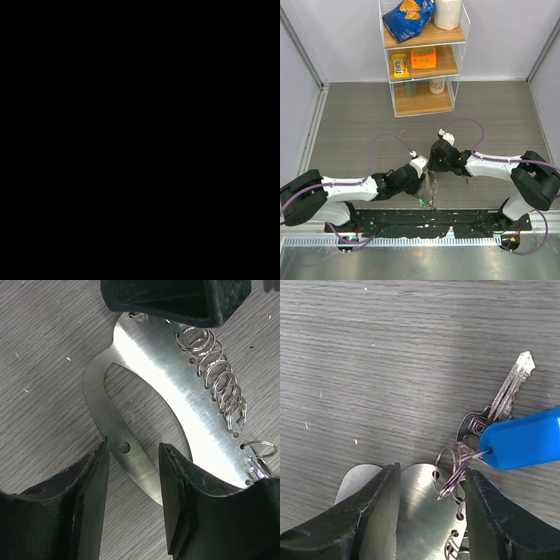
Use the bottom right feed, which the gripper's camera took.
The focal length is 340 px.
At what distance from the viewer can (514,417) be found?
5.70 inches

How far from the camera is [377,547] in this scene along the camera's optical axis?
0.316ft

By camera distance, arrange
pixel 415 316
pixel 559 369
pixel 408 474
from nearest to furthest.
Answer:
pixel 559 369 < pixel 415 316 < pixel 408 474

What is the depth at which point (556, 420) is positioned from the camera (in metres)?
0.131

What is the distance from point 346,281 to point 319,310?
22 mm

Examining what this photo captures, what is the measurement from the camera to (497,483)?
156 millimetres

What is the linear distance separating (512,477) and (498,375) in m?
0.047

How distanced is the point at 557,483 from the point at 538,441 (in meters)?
0.024

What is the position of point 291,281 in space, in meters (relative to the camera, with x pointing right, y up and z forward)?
(-0.066, 0.071, 0.178)

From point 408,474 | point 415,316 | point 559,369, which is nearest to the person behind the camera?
point 559,369

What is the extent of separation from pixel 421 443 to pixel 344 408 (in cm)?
4.8

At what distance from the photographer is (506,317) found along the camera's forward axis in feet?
0.449

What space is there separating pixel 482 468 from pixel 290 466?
12.4 cm

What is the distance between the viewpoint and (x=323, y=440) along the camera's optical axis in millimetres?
195

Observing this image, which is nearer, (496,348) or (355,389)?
(496,348)

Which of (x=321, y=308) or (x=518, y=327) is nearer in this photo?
(x=518, y=327)

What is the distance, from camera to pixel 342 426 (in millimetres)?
187

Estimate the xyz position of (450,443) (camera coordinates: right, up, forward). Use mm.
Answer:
(15, -12, 161)

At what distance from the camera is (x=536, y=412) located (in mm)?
140

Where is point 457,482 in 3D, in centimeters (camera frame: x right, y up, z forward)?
(1.8, -3.1, 16.2)

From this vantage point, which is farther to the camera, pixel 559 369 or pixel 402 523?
pixel 402 523

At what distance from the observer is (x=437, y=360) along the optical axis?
6.06 inches

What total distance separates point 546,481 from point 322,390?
0.410 ft
